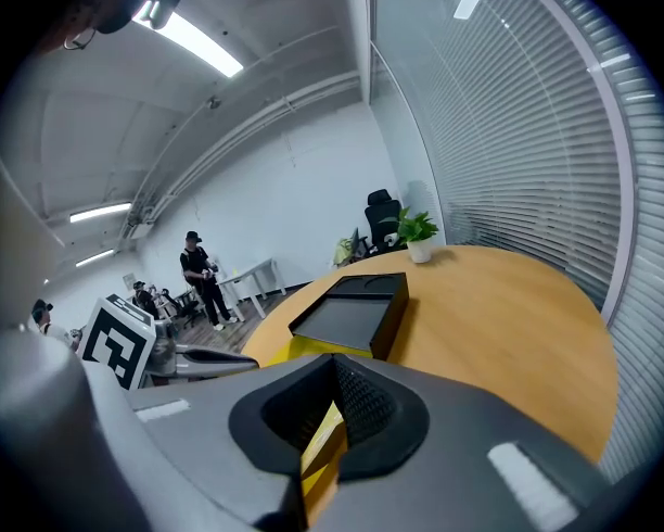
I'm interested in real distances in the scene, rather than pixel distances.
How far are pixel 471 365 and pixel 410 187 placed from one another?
1762 millimetres

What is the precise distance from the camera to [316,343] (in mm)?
334

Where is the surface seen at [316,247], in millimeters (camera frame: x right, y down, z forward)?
(-266, -322, 2752)

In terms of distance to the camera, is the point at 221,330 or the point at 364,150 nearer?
the point at 364,150

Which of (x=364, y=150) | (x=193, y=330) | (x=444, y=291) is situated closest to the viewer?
(x=444, y=291)

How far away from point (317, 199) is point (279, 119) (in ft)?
5.068

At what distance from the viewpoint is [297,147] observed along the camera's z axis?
224.7cm

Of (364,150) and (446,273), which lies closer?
(446,273)

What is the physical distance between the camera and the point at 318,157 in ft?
7.399

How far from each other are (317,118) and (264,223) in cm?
193.7

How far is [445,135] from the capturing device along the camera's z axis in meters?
0.638

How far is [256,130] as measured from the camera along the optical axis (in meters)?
1.928

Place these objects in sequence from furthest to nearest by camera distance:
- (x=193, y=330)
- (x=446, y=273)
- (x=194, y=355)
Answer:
(x=193, y=330)
(x=446, y=273)
(x=194, y=355)

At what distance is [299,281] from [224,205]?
212.6 centimetres

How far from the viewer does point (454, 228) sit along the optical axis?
931 mm

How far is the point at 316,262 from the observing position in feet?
9.349

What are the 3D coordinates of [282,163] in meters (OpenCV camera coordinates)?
(-0.804, -1.671, 2.371)

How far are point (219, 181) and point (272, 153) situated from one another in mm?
1253

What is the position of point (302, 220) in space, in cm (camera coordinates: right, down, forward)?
(-49.4, -74.6, 264.2)

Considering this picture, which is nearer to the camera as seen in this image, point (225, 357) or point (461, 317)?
point (225, 357)

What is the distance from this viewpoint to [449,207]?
90.6 centimetres

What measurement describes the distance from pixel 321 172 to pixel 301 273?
68.93 inches

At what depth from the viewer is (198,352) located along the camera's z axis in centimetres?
16.1
